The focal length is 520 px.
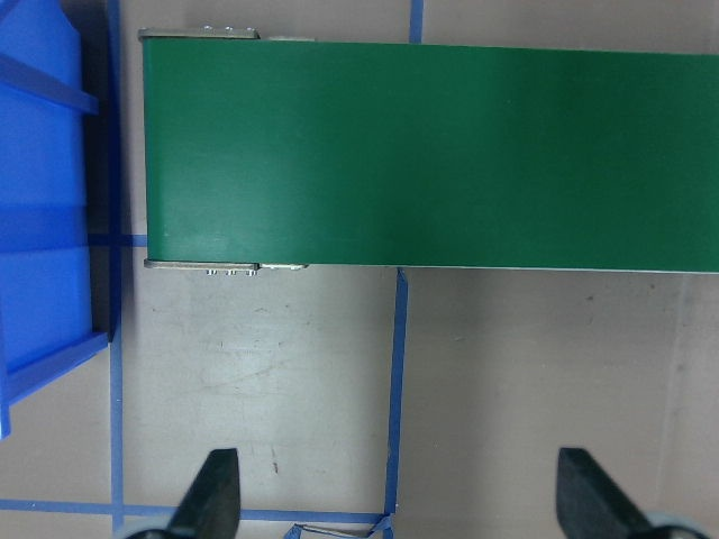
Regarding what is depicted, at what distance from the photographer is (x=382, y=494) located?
0.460 m

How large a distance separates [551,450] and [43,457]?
0.443 meters

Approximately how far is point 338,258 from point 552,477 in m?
0.284

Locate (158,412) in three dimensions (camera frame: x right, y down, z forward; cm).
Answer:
(-17.5, 12.1, 44.8)

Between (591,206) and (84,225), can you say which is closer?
(591,206)

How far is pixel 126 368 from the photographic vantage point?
0.443m

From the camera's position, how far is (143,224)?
16.84 inches

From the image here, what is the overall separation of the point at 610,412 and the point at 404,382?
0.599ft

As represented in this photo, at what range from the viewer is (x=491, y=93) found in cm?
35.3

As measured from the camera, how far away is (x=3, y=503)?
454mm

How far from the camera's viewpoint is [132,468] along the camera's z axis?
45.3 cm

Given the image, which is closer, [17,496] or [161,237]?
[161,237]

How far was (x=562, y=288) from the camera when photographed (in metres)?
0.441

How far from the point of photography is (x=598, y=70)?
1.158 ft

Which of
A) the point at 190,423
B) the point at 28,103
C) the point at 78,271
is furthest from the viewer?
the point at 190,423

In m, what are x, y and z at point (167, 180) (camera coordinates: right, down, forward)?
(-0.132, -0.062, 0.355)

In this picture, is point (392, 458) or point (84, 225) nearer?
point (84, 225)

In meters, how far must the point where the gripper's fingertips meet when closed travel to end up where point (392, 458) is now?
0.315

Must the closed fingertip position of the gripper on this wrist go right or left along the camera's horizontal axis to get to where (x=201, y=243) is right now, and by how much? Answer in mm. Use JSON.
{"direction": "left", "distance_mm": 124}

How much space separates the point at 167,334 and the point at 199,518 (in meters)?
0.353

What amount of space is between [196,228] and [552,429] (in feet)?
1.120

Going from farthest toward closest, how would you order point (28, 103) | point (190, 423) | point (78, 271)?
point (190, 423), point (78, 271), point (28, 103)

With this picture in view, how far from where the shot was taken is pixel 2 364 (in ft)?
0.985

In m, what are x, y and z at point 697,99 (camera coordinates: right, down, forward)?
(0.230, -0.119, 0.357)

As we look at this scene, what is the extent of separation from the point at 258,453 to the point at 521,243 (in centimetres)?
28.3

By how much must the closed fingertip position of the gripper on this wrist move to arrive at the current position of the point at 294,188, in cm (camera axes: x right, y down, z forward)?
(-5.9, -11.5, 19.7)

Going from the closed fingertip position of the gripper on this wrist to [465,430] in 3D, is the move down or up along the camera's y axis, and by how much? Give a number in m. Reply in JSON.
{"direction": "down", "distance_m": 0.081}
